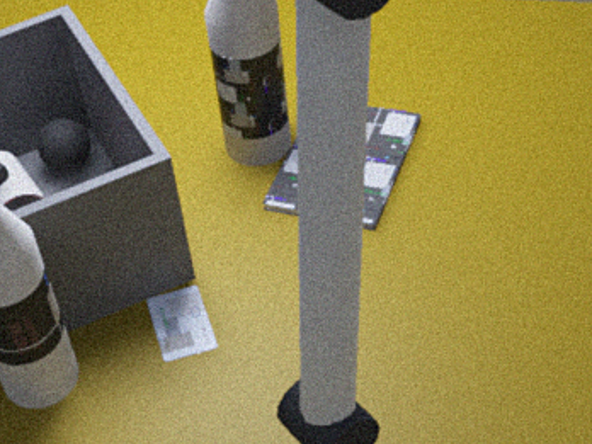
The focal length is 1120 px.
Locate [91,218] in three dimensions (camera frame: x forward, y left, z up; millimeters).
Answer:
(1038, 192, 3)

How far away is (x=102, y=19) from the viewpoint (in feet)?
4.94

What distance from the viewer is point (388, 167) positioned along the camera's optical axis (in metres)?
1.24

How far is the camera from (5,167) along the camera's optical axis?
117.4 cm

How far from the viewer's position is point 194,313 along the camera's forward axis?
1.12 meters

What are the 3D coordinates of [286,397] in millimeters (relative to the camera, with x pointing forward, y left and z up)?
(880, 8, -137)

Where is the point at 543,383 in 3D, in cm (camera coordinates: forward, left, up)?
(104.0, -21.8, -14.5)

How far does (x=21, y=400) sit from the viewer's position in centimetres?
104.7

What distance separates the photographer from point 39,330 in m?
0.99

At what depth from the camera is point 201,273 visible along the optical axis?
3.816ft

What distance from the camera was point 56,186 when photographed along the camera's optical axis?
127.0 centimetres

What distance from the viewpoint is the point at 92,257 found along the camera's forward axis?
107.0 centimetres
